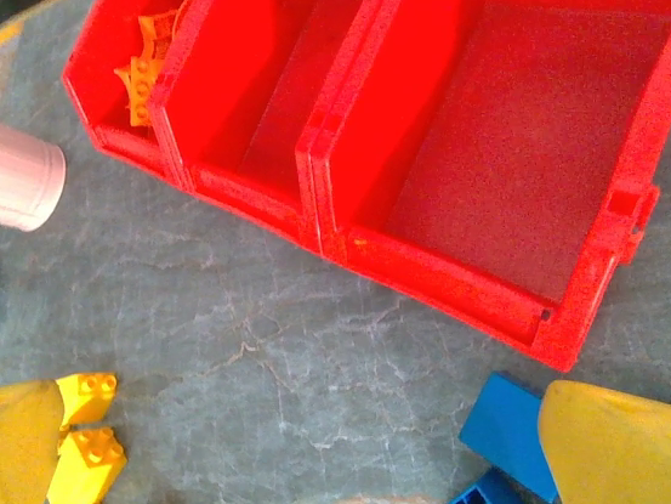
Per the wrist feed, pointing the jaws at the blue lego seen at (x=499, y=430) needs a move down.
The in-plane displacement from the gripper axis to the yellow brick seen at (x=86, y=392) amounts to 15.0 cm to the left and 17.7 cm down.
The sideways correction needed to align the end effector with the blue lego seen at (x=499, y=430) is 7.9 cm to the right.
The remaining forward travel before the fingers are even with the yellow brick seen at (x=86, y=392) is 17.7 cm.
